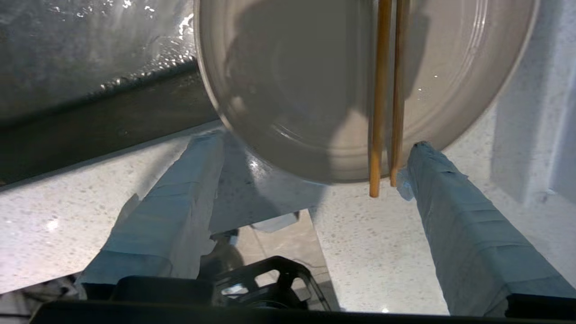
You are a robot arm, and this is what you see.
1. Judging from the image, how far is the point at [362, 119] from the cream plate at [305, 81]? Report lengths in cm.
5.4
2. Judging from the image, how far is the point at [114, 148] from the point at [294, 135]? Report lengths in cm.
15.8
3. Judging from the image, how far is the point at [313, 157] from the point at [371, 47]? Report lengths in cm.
9.0
